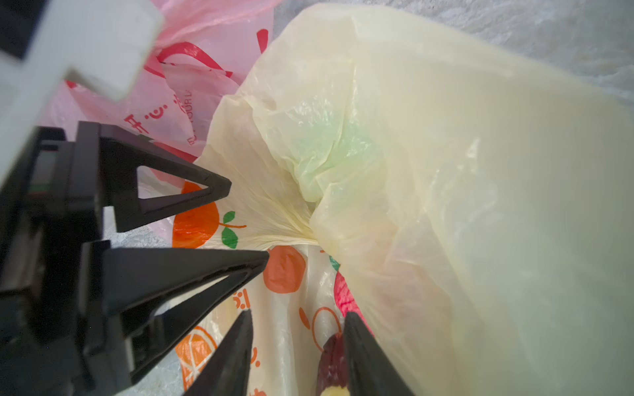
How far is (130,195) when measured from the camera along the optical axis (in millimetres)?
143

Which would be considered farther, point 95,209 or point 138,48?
point 95,209

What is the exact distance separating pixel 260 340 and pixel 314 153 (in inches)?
5.63

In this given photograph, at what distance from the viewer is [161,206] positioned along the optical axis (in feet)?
0.522

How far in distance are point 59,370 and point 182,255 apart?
5.2 cm

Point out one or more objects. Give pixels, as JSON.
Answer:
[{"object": "pink bag", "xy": [206, 85]}]

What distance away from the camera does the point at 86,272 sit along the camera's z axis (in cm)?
8.3

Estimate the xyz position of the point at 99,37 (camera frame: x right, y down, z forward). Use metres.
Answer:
(-0.057, -0.042, 0.062)

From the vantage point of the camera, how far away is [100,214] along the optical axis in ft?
0.325

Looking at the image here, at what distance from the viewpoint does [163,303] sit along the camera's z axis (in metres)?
0.090

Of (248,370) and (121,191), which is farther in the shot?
(121,191)

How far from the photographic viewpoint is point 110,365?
0.284 feet

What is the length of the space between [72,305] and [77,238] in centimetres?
2.5

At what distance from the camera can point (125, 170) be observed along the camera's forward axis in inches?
5.26

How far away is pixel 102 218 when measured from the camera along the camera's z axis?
0.101 metres

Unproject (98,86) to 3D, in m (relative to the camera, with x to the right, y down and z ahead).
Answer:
(-0.062, -0.031, 0.067)

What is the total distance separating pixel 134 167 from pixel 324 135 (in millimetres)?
116
